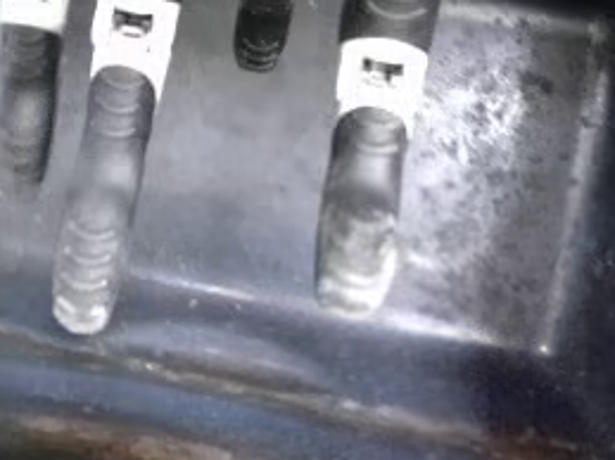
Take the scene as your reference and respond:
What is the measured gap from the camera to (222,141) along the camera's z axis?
323 mm

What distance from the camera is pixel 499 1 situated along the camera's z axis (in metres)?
0.312

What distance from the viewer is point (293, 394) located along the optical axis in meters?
0.296

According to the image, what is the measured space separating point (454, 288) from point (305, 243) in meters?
0.057

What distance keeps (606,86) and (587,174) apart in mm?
33

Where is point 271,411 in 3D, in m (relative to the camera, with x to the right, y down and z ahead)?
(-0.011, 0.059, 0.282)

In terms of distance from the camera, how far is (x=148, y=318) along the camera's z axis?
0.316 metres

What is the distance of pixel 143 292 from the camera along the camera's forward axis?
0.325 meters

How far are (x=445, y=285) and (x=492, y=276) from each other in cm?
1.8

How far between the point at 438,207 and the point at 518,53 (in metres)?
0.064

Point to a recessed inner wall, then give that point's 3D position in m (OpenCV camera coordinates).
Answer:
(525,131), at (0.080, -0.034, 0.313)

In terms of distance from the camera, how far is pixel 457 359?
31.3cm

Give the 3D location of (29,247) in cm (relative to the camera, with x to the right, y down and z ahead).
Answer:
(-11.0, 0.9, 33.8)

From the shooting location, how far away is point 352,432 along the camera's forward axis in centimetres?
27.3

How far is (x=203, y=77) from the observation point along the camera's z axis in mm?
321
